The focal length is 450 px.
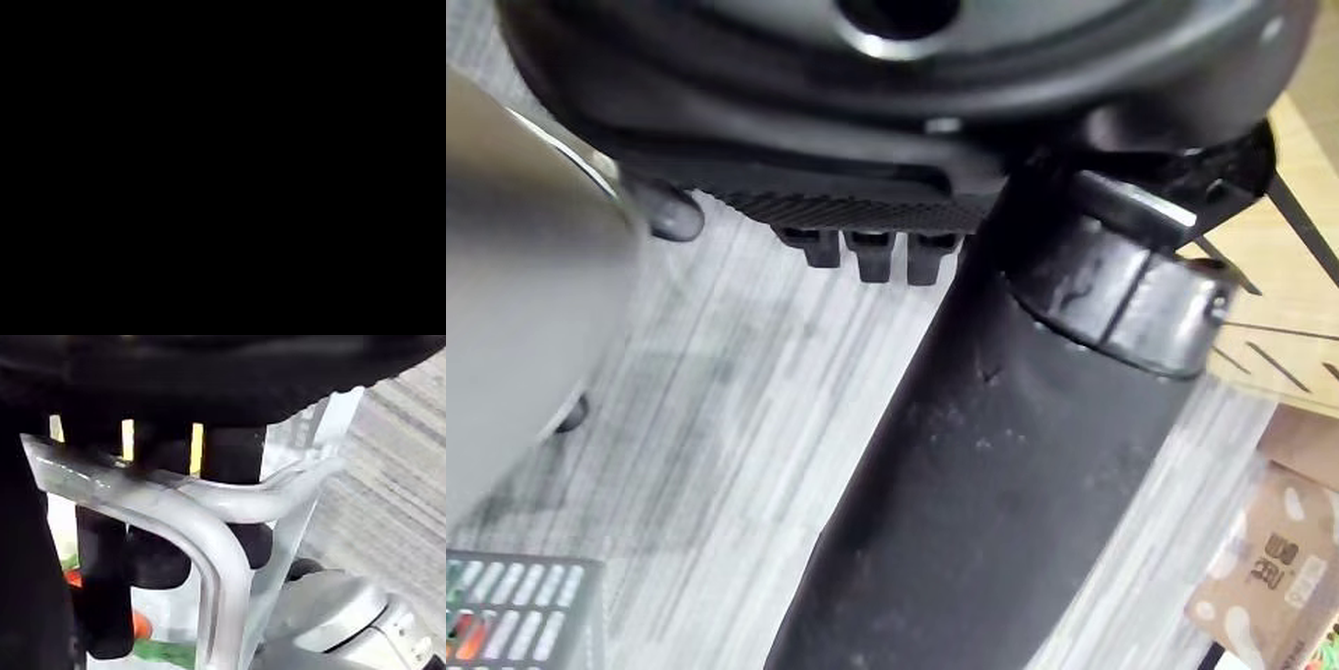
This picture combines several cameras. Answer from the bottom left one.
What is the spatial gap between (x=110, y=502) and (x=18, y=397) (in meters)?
0.029

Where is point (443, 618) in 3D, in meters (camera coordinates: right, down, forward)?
(0.281, 0.147, 0.618)

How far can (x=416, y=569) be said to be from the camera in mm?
621

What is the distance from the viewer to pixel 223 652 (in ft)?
0.375

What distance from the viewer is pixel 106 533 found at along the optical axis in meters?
0.106

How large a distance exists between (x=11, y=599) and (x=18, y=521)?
11 mm

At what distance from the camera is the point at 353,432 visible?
24.61 inches

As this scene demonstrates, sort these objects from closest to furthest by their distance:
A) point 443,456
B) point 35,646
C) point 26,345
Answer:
point 26,345 < point 35,646 < point 443,456

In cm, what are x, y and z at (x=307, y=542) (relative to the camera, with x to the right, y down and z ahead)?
(11.4, 5.3, 62.9)

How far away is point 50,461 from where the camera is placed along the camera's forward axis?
0.088 metres

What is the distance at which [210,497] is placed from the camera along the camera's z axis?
0.090m

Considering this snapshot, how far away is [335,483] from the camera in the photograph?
62.7 cm

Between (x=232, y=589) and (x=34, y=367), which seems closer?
(x=34, y=367)

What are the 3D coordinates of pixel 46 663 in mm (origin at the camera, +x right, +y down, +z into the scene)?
(-29, 26, 73)

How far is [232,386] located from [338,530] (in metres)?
0.590

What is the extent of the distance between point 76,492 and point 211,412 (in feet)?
0.114

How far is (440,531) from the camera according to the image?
618mm

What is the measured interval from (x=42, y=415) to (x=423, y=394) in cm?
62.7

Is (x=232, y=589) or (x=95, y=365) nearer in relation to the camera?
(x=95, y=365)

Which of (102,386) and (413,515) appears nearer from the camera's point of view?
(102,386)

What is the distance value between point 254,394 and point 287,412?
20mm

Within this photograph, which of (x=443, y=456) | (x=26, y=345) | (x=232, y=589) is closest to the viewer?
(x=26, y=345)

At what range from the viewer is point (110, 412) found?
0.233ft
